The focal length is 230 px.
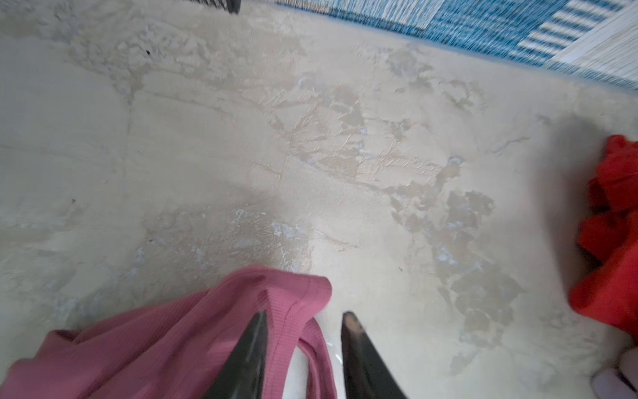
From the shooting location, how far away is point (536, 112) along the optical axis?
32.4 cm

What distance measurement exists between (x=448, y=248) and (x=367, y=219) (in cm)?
9.2

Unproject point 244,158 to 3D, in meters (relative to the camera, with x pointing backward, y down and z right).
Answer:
(-0.216, -0.037, -0.071)

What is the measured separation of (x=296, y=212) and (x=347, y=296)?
8.5cm

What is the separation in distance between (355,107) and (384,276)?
6.55 inches

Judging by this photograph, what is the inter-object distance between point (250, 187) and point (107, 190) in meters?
0.114

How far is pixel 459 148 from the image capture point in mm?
281

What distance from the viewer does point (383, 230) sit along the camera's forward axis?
0.237m

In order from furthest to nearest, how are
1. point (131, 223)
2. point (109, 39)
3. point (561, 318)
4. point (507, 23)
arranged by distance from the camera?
point (507, 23), point (561, 318), point (109, 39), point (131, 223)

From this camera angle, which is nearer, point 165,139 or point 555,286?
point 165,139

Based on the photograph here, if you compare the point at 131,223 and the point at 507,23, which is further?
the point at 507,23

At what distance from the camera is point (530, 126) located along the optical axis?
0.317 m

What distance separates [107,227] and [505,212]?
1.287ft

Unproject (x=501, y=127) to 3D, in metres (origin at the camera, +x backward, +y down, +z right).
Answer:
(-0.303, -0.084, 0.225)

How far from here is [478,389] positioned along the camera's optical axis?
0.230 metres

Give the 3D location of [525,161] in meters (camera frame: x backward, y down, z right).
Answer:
(-0.302, -0.045, 0.252)

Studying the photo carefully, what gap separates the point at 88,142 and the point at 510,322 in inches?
16.74

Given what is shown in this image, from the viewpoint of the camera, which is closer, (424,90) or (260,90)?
(260,90)

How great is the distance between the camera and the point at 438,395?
0.220 meters

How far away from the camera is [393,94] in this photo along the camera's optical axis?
273 millimetres

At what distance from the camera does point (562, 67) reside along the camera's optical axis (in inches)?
15.00

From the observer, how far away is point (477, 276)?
9.98 inches

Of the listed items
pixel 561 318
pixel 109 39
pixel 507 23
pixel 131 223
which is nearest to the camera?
pixel 131 223
